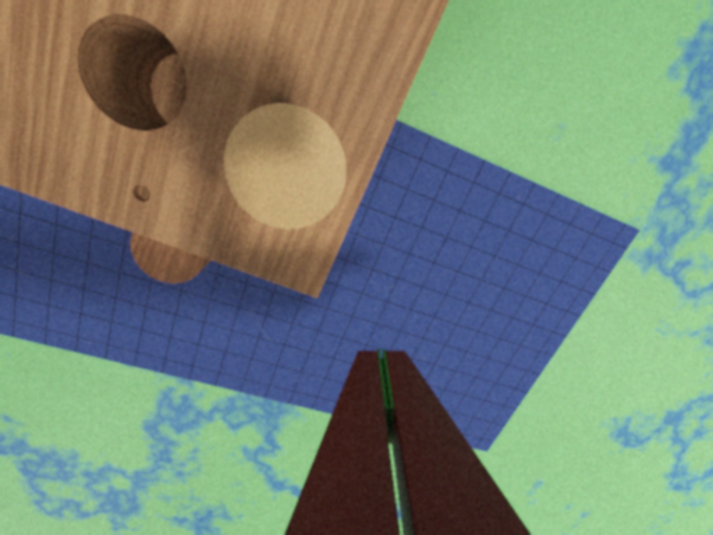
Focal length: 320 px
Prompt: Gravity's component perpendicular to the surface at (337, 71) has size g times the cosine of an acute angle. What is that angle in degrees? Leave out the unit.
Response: 0

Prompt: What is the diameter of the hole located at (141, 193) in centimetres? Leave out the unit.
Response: 0.5

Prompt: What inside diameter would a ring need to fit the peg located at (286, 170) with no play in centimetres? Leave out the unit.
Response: 3.3

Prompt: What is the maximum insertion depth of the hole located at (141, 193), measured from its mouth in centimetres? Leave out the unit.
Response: 0.3

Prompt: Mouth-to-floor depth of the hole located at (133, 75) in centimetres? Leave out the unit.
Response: 4.1

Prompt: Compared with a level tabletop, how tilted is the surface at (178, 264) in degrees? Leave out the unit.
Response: 0

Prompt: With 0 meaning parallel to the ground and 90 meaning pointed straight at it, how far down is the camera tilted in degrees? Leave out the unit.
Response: 69

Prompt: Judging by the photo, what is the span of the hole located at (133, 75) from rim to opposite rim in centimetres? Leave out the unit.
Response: 3.0

